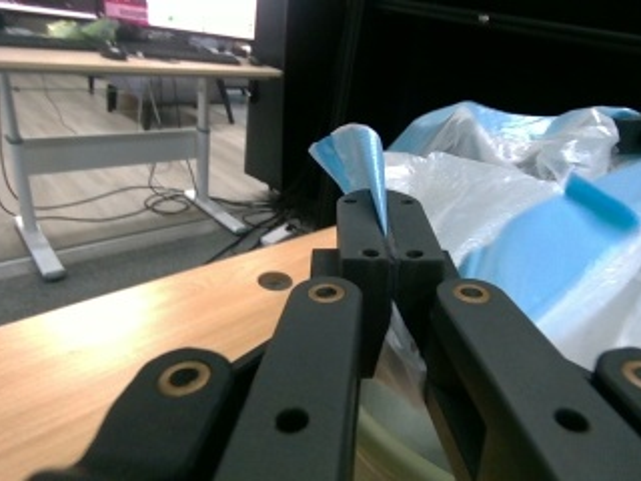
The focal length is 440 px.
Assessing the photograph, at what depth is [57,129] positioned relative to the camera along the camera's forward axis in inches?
117.73

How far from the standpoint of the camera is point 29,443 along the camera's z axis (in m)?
0.36

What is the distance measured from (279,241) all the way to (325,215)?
0.923 feet

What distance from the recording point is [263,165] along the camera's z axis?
2.23 meters

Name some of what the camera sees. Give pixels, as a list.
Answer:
- bag (543, 229)

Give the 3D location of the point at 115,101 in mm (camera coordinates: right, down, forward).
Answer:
(-1653, -1126, 3611)

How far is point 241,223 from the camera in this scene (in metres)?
2.10

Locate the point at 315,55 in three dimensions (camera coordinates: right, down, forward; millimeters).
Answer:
(-18, -759, 1781)

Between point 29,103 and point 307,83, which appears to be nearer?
point 307,83

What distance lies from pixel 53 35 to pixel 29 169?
49.1cm

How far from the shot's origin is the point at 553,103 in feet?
3.83

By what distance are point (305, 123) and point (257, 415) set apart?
1950 millimetres

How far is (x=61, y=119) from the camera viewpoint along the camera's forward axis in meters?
3.21

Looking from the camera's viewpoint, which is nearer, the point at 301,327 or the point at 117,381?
the point at 301,327

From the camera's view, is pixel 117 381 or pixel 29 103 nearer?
pixel 117 381

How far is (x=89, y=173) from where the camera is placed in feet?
8.02

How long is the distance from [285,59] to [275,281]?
4.519 feet

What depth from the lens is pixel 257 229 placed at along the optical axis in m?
2.11
